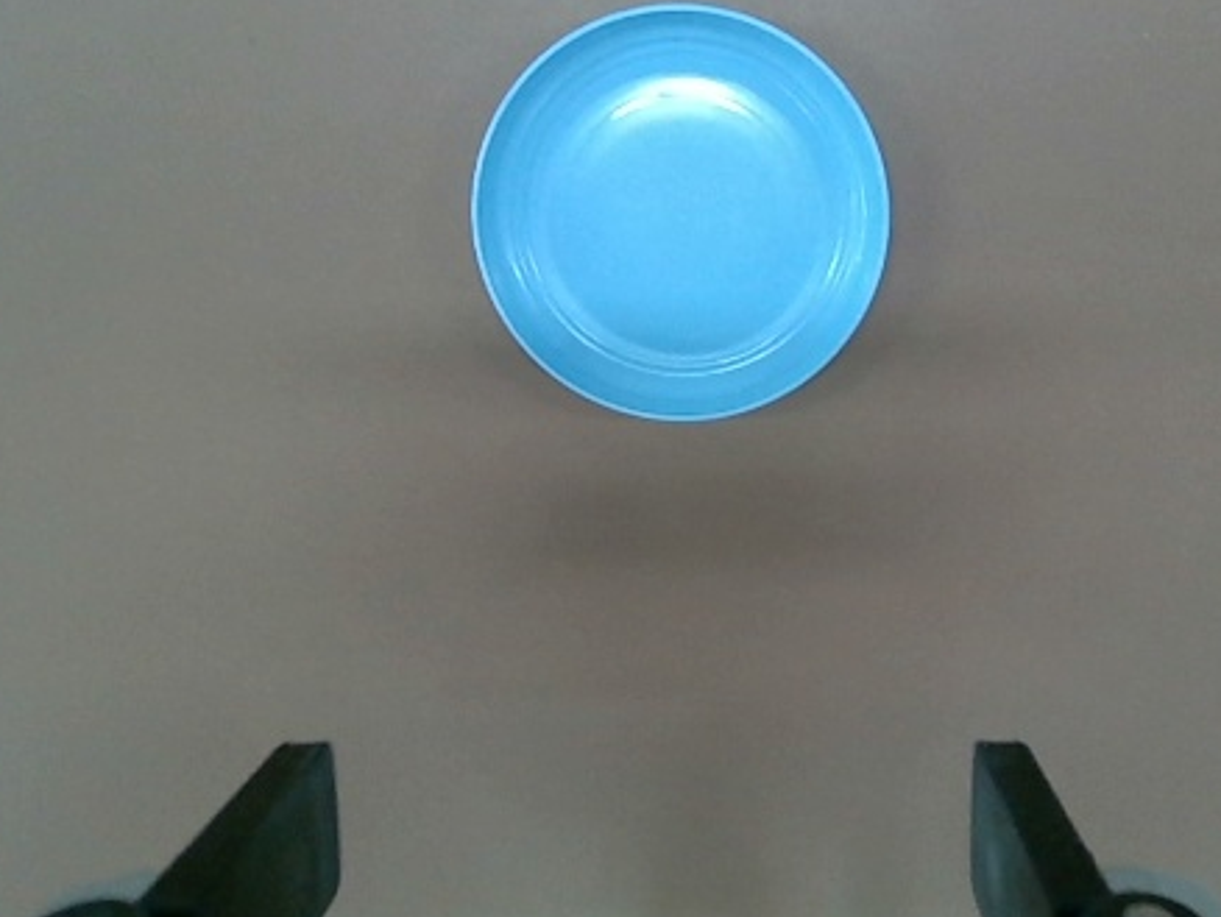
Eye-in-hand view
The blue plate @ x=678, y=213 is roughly 198 millimeters across.
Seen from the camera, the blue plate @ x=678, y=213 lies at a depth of 531 millimeters.
